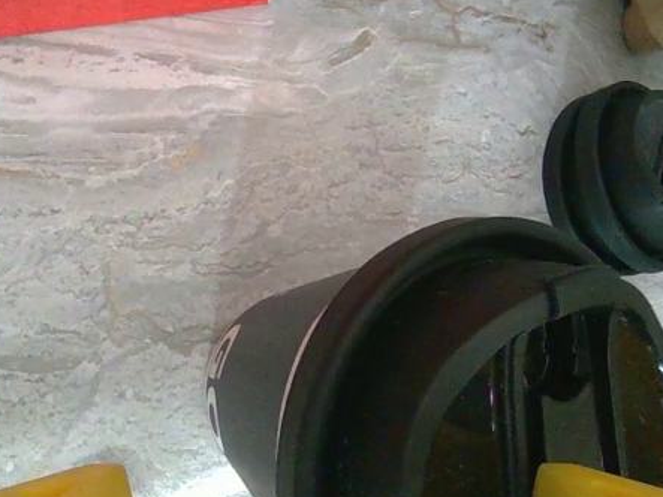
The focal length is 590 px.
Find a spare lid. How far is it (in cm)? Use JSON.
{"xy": [630, 174], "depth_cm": 24.0}
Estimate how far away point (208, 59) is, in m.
0.202
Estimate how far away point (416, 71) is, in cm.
24.0
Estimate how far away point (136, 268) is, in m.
0.189
